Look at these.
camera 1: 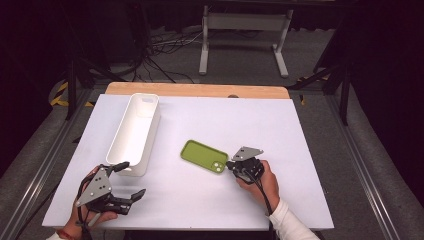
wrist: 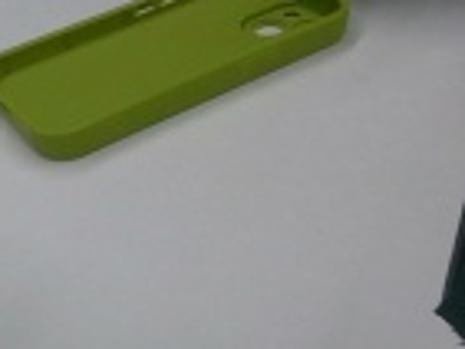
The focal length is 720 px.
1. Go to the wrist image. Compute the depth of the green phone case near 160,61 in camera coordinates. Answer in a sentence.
The range from the camera to the green phone case near 160,61 is 318 millimetres.
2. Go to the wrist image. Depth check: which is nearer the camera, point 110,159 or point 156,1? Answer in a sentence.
In the comparison between point 110,159 and point 156,1, the closer to the camera is point 110,159.
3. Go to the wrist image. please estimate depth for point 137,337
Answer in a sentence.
The camera depth at point 137,337 is 204 millimetres.
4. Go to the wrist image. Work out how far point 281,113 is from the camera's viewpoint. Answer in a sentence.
Seen from the camera, point 281,113 lies at a depth of 290 millimetres.
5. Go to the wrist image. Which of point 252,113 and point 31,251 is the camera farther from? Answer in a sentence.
Between point 31,251 and point 252,113, the one that lies farther from the camera is point 252,113.
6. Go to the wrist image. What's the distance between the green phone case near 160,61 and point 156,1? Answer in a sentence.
In the real scene, the green phone case near 160,61 and point 156,1 are separated by 50 millimetres, point to point.
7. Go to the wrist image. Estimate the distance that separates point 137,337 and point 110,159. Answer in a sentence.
Point 137,337 and point 110,159 sit about 86 millimetres from each other.
